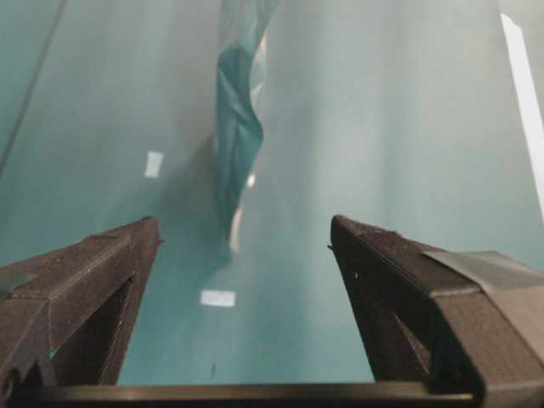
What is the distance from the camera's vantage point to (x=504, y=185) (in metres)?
0.345

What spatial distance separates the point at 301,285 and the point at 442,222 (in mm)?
98

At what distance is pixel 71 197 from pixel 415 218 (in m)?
0.197

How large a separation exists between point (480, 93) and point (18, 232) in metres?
0.315

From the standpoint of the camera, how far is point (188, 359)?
0.259 meters

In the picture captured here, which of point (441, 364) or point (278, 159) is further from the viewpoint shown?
point (278, 159)

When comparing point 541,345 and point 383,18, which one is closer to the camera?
point 541,345

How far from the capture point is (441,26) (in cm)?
42.4

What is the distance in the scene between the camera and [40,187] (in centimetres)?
29.5

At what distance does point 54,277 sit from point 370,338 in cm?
7.7

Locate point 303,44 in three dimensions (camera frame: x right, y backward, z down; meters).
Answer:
(0.023, -0.390, -0.114)

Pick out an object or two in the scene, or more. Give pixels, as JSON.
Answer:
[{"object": "bag", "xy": [238, 127]}]

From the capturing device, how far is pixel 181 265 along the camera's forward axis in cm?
28.4

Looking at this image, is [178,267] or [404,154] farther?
[404,154]

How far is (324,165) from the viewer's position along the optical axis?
0.334m

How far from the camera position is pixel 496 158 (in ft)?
1.171

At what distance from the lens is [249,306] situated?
10.95 inches

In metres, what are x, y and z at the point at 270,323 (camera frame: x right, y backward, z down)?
(-0.001, -0.275, 0.060)
